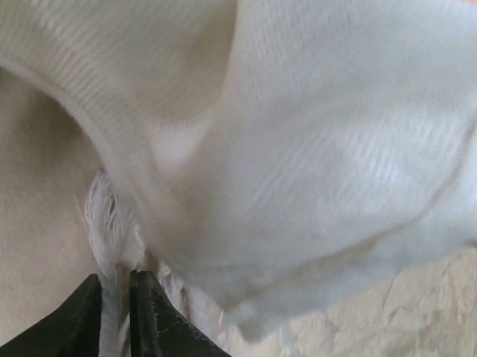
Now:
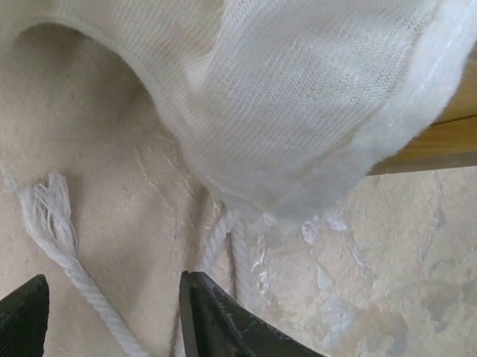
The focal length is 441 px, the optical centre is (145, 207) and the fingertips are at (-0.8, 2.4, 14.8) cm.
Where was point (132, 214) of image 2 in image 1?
[72, 275]
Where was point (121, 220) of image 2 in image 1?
[58, 283]
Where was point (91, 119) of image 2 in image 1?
[20, 162]
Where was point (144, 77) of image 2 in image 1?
[90, 130]
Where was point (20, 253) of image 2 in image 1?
out of view
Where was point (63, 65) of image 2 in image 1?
out of view
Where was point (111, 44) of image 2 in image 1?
[47, 88]
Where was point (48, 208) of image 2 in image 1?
out of view
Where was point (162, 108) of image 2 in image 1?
[113, 171]
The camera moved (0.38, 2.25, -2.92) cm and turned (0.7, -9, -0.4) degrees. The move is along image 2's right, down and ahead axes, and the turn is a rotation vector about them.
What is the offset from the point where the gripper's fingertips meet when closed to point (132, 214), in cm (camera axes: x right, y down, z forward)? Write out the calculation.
In image 1: (72, 275)
Lens distortion: small
With the camera's turn undone = (72, 275) rotated by (-0.7, 9, 0.4) degrees = (141, 279)
Shift in y = 279 − 214 = 65 px
Pixels from centre = 279 − 207 = 72 px
Depth = (focal length × move down − pixels from centre × move ahead) / shift = (441 × 2.25 − 72 × (-2.92)) / 65 = (992.25 − (-210.24)) / 65 = 1202.49 / 65 = 18.5 cm
Right of the camera = (x − centre x) × depth / focal length = (132 − 145) × 18.5 / 441 = -0.5 cm
Down from the camera = (y − centre y) × depth / focal length = (214 − 207) × 18.5 / 441 = 0.3 cm
Offset = (right, down, depth) − fingertips = (-0.5, 0.3, 18.5) − (-0.8, 2.4, 14.8) = (0.3, -2.1, 3.7) cm
Between the fingers? no
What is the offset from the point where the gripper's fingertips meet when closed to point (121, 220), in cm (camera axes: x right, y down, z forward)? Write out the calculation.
In image 1: (58, 283)
Lens distortion: small
With the camera's turn undone = (58, 283) rotated by (-0.7, 9, 0.4) degrees = (128, 287)
Shift in y = 287 − 220 = 67 px
Pixels from centre = 287 − 207 = 80 px
Depth = (focal length × move down − pixels from centre × move ahead) / shift = (441 × 2.25 − 80 × (-2.92)) / 67 = (992.25 − (-233.6)) / 67 = 1225.85 / 67 = 18.3 cm
Right of the camera = (x − centre x) × depth / focal length = (121 − 145) × 18.3 / 441 = -1.0 cm
Down from the camera = (y − centre y) × depth / focal length = (220 − 207) × 18.3 / 441 = 0.5 cm
Offset = (right, down, depth) − fingertips = (-1.0, 0.5, 18.3) − (-0.8, 2.4, 14.8) = (-0.2, -1.9, 3.5) cm
Between the fingers? no
